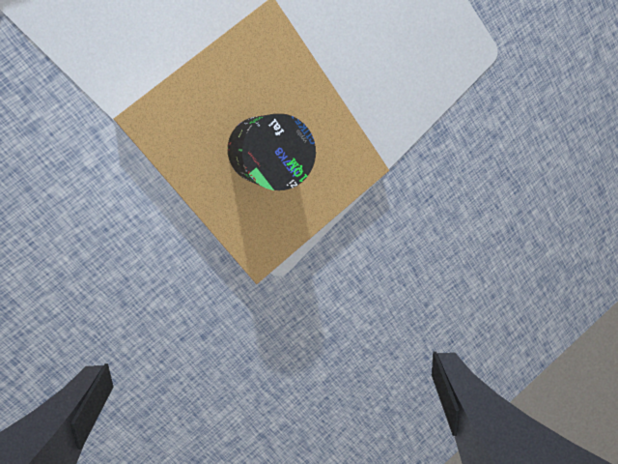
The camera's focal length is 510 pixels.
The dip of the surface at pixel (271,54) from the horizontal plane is 0 deg.
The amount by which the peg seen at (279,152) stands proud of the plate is 56 mm.
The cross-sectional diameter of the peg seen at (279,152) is 48 mm.
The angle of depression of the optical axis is 69 deg.
